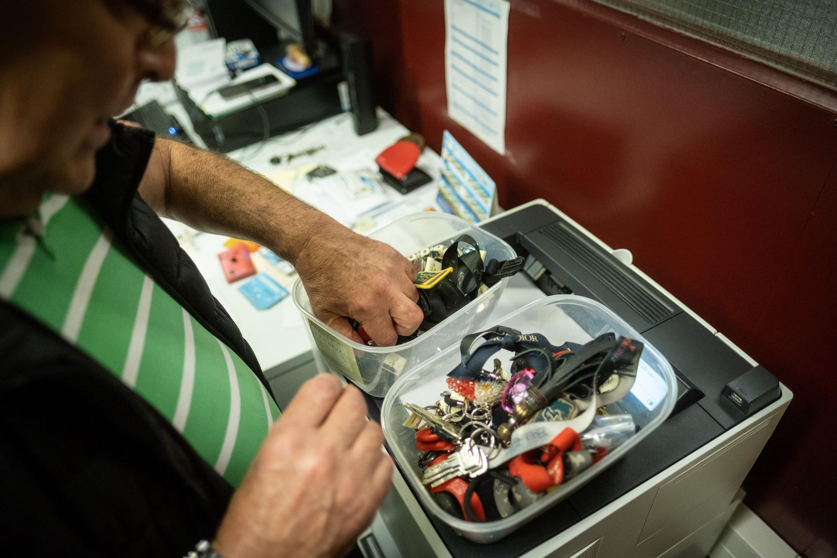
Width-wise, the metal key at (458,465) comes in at 2.1 cm.
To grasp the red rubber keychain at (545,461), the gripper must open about 3.4 cm.
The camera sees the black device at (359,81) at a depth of 113.2 cm.
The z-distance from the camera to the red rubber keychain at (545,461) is 48.0 cm.
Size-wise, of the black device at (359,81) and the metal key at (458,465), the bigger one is the black device.
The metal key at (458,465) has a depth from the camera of 49.6 cm.
